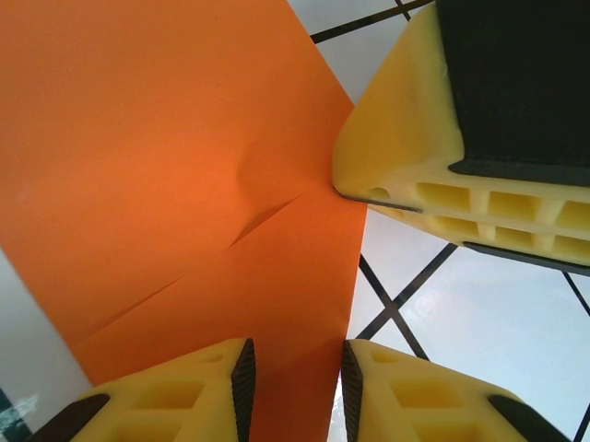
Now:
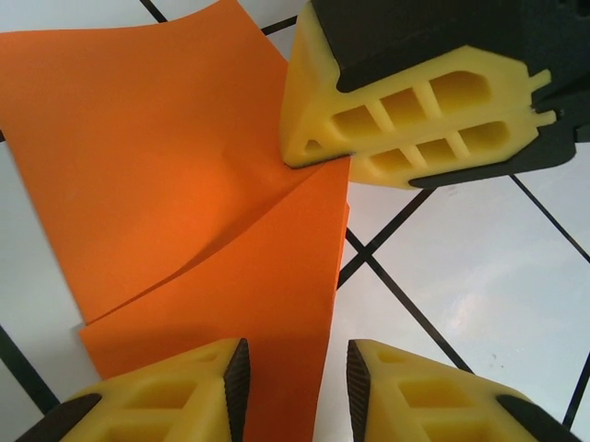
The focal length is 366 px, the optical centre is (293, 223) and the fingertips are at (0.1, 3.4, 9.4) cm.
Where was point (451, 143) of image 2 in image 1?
[538, 238]
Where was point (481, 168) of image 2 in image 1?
[554, 261]
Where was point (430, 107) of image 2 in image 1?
[545, 216]
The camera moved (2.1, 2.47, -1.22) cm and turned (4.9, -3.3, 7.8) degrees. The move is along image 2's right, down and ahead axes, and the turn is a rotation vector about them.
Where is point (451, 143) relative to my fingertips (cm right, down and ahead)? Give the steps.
Same point in image 1: (538, 238)
Lens distortion: small
With the camera's turn undone = (538, 238) rotated by (-4.9, 3.3, -7.8) degrees = (573, 234)
Shift in x = 573 - 451 = 122 px
Pixels from centre = 573 - 293 = 280 px
Depth = (focal length * move right - pixels from centre * move ahead) / shift = (366 * 2.1 - 280 * (-1.22)) / 122 = (768.6 - (-341.6)) / 122 = 1110.2 / 122 = 9.1 cm
Right of the camera = (x - centre x) * depth / focal length = (451 - 293) * 9.1 / 366 = 3.9 cm
Down from the camera = (y - centre y) * depth / focal length = (143 - 223) * 9.1 / 366 = -2.0 cm
Offset = (right, down, depth) - fingertips = (3.9, -2.0, 9.1) - (0.1, 3.4, 9.4) = (3.8, -5.4, -0.3) cm
Would closing now pinch that exact spot? no
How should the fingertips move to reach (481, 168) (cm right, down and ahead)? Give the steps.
Same point in image 1: (554, 261)
Lens distortion: small
With the camera's turn undone = (554, 261) rotated by (-4.9, 3.3, -7.8) degrees = (595, 256)
Shift in x = 595 - 481 = 114 px
Pixels from centre = 595 - 293 = 302 px
Depth = (focal length * move right - pixels from centre * move ahead) / shift = (366 * 2.1 - 302 * (-1.22)) / 114 = (768.6 - (-368.44)) / 114 = 1137.04 / 114 = 10.0 cm
Right of the camera = (x - centre x) * depth / focal length = (481 - 293) * 10.0 / 366 = 5.1 cm
Down from the camera = (y - centre y) * depth / focal length = (168 - 223) * 10.0 / 366 = -1.5 cm
Offset = (right, down, depth) - fingertips = (5.1, -1.5, 10.0) - (0.1, 3.4, 9.4) = (5.0, -4.9, 0.6) cm
Would closing now pinch that exact spot? no
